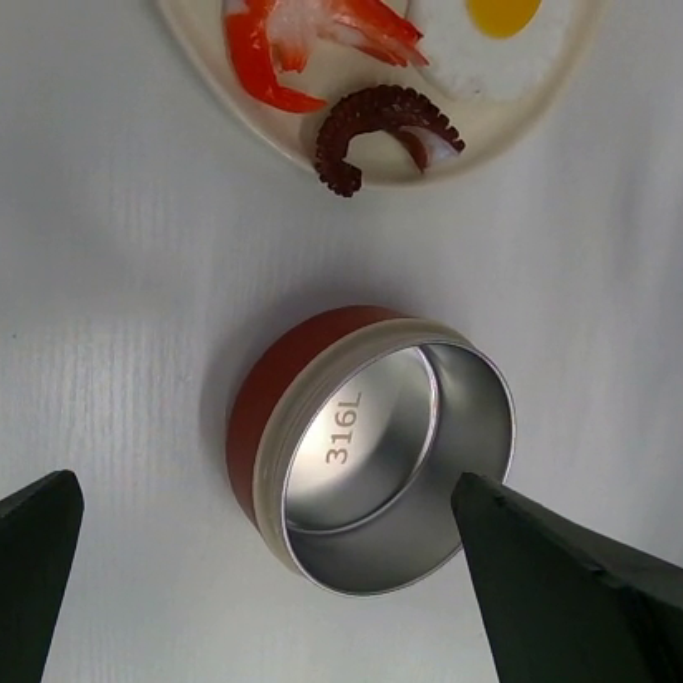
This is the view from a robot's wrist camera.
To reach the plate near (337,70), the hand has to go right.
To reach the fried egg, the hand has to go right.
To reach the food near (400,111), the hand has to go right.
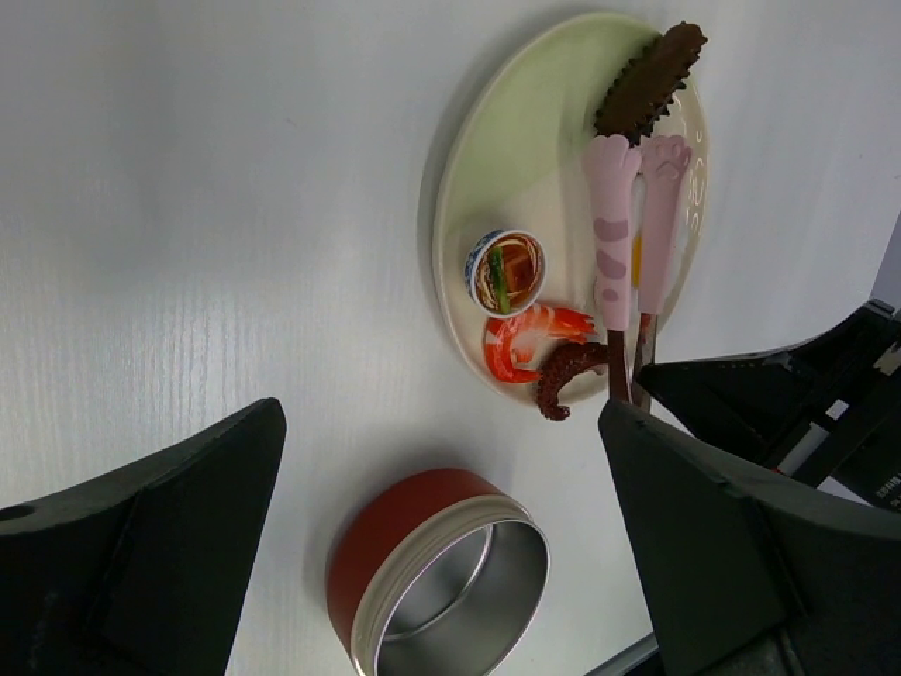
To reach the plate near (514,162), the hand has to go right.
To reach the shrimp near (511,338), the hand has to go right.
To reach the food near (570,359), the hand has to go right.
